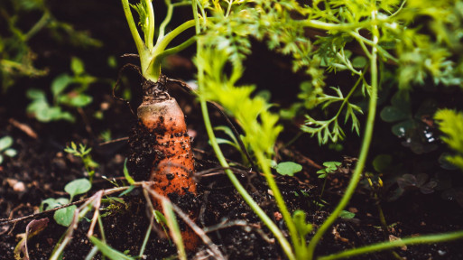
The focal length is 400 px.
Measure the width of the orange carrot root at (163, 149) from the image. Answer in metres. 0.037 m.
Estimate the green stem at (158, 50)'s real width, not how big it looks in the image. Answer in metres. 0.005 m.
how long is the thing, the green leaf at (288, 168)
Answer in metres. 0.017 m.
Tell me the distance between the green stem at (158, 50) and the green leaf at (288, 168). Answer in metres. 0.109 m.
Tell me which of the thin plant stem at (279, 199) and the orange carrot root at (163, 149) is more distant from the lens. The orange carrot root.
